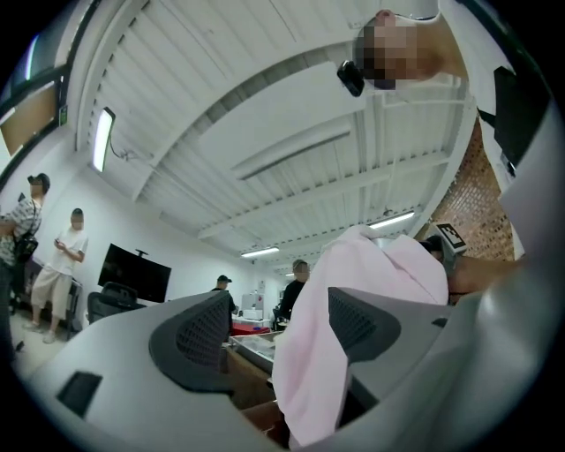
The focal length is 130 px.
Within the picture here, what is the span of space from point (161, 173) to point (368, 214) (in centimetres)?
424.9

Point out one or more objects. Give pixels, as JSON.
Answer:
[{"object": "garment", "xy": [355, 262]}]

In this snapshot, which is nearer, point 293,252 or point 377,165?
point 377,165

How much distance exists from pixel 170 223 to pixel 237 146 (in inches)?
110.62

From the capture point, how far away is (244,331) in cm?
203.8

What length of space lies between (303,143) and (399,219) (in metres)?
2.58

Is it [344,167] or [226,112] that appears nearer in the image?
[226,112]

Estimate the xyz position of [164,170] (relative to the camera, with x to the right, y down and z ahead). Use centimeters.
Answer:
(-187.2, -85.3, 165.1)

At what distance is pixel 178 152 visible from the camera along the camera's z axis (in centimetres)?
145.9

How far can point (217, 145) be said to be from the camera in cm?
119.5

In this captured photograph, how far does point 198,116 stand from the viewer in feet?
3.30

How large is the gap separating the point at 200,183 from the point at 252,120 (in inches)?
57.96

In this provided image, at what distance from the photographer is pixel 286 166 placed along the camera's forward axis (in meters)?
1.81

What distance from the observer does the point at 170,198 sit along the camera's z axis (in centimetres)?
219.4

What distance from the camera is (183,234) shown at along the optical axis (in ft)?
9.77

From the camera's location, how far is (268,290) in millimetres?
4949

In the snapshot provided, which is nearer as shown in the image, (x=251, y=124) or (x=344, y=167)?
(x=251, y=124)

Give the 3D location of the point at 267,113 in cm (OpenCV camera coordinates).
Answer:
(-11.4, -97.2, 96.9)
